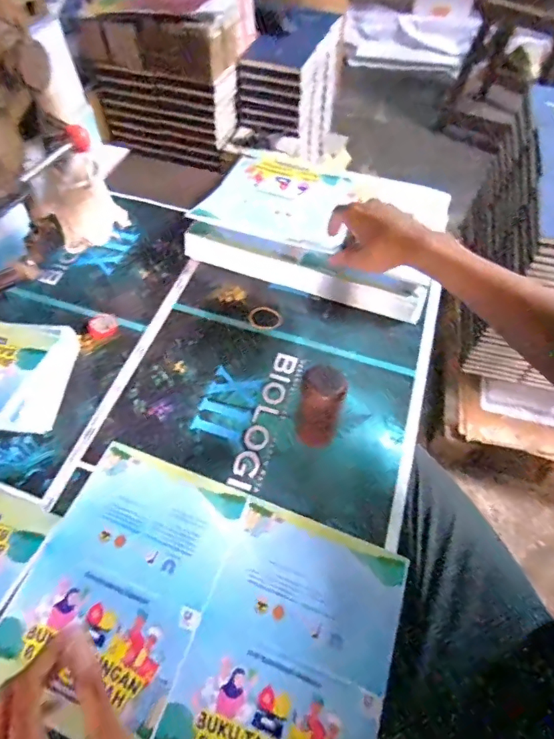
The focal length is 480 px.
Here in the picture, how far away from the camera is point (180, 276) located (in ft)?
2.07

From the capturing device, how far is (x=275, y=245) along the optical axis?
1.929 ft

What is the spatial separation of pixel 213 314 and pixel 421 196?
35.3 centimetres

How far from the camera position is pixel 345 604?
16.74 inches

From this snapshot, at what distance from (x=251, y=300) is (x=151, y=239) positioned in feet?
0.60

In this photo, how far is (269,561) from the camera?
17.47 inches

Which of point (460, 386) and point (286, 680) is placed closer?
point (286, 680)

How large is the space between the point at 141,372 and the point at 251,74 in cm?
132.4

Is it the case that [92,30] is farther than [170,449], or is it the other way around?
[92,30]

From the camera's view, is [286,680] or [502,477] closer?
[286,680]

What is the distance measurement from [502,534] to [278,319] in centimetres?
104.5

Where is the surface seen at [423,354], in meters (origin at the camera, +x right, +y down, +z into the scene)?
(0.173, -0.019, 0.572)

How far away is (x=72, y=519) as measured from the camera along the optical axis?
0.45m

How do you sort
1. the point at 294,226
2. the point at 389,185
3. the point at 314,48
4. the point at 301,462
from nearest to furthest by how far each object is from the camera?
the point at 301,462 < the point at 294,226 < the point at 389,185 < the point at 314,48

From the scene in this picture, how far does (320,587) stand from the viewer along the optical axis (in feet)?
1.42

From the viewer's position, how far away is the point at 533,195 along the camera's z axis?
3.558ft

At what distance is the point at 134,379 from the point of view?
1.757 feet

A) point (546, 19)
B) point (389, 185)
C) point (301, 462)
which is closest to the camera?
point (301, 462)

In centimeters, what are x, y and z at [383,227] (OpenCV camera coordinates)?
(10.4, -14.0, 46.5)

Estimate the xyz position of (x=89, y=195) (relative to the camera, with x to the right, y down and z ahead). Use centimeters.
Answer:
(-22.2, -20.6, 54.3)

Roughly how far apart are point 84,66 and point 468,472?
5.718 feet

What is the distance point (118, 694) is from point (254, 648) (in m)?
0.11

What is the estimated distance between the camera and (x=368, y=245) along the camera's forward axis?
48.7cm
